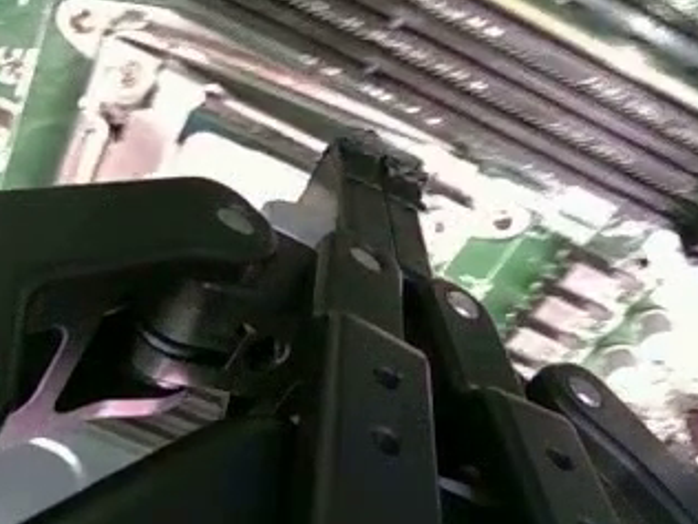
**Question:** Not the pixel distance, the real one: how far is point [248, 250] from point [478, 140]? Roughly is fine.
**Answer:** Just about 80 mm.

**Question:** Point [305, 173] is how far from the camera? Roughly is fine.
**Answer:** Roughly 175 mm from the viewpoint.

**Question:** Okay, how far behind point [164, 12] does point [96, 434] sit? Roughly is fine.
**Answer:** Point [96, 434] is farther by 70 mm.

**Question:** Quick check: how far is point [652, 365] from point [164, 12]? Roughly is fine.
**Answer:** It's about 132 mm.

